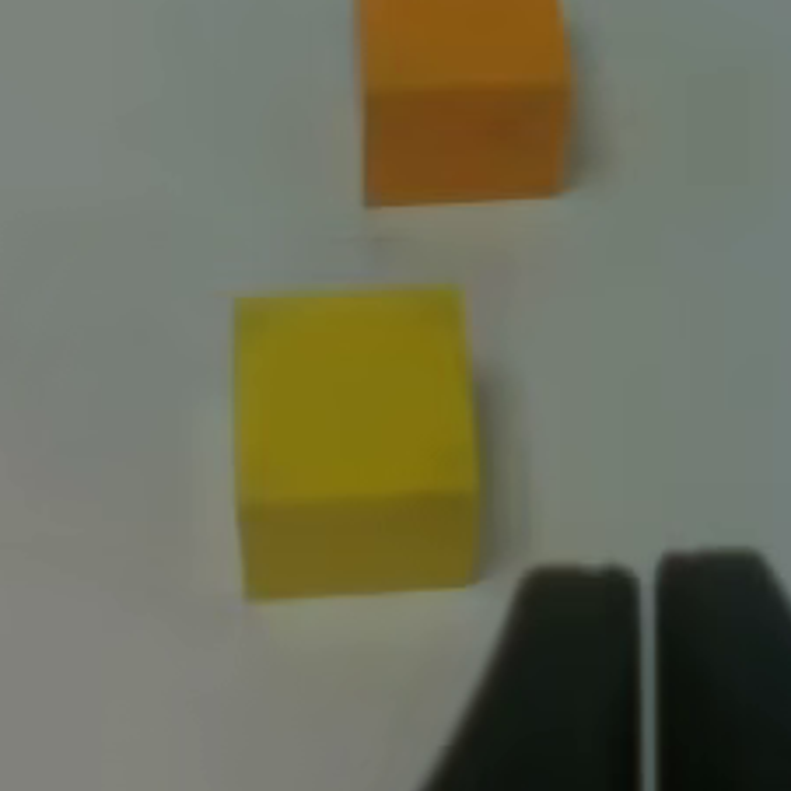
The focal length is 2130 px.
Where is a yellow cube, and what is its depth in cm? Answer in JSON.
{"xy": [358, 435], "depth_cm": 35.8}
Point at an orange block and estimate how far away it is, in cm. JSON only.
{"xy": [460, 26], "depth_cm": 41.5}
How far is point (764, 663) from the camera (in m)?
0.10
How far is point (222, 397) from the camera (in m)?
0.41
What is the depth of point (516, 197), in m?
0.44
